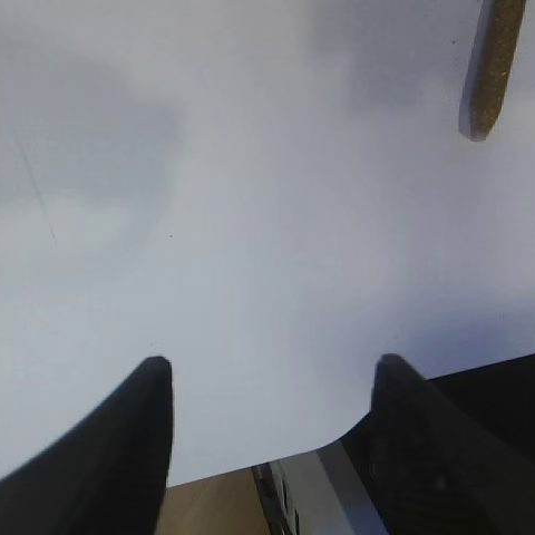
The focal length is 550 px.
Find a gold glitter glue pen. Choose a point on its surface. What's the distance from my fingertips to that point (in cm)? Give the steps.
Where the fingertips would meet: at (272, 393), depth: about 12.0 cm
Gold glitter glue pen: at (504, 19), depth: about 25.2 cm
Ahead = object depth - fingertip depth = 25.2 - 12.0 = 13.2 cm
Right of the fingertips: about 10.8 cm
Down from the fingertips: about -13.6 cm
Total distance = sqrt(ahead^2 + right^2 + down^2) = sqrt(13.2^2 + 10.8^2 + (-13.6)^2) = 21.8 cm
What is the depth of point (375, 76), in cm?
26.1
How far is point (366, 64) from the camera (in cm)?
25.9
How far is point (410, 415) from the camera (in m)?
0.095
